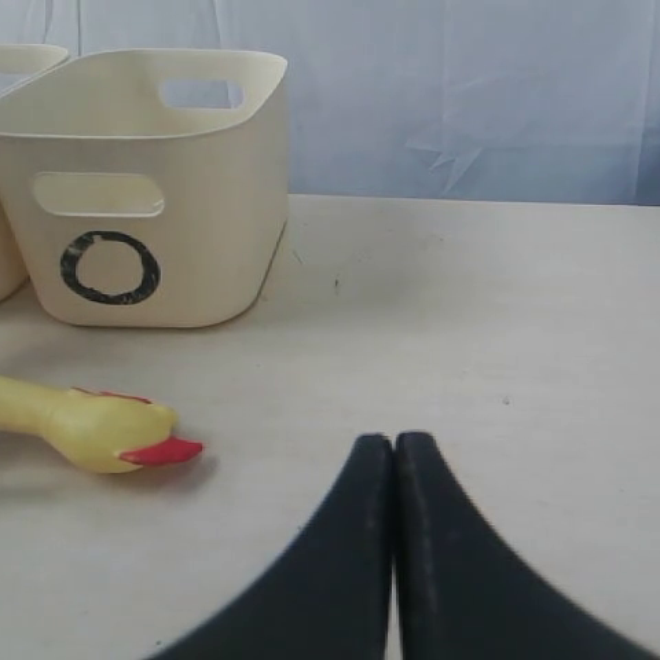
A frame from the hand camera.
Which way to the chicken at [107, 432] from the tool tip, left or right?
Left.

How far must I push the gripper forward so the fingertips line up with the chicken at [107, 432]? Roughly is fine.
Roughly 8 inches.

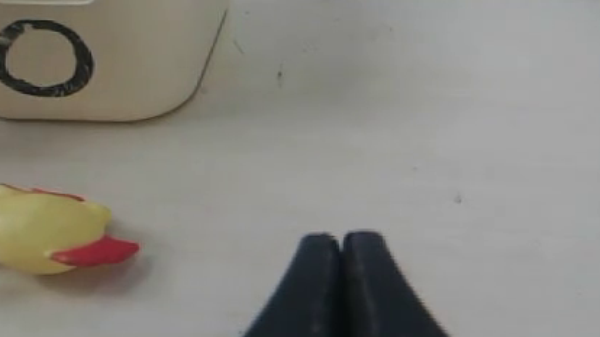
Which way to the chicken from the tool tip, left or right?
Left.

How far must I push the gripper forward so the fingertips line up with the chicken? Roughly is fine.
Roughly 8 inches.

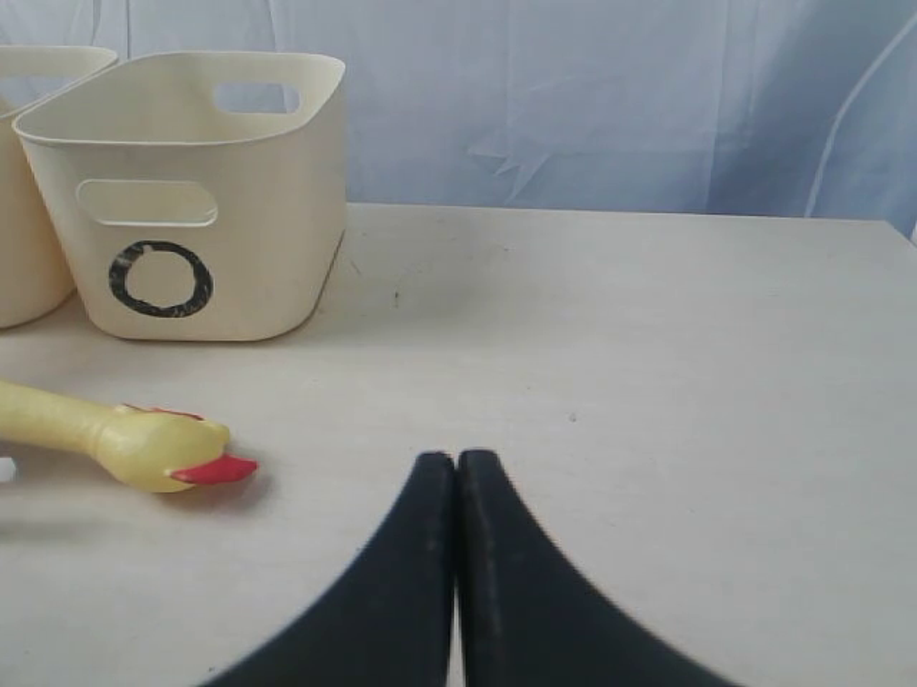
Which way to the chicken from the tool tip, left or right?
Left.

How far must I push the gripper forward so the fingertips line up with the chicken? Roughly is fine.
Roughly 8 inches.

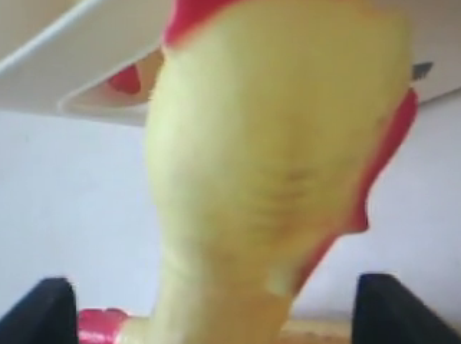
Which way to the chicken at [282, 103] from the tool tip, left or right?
Right.

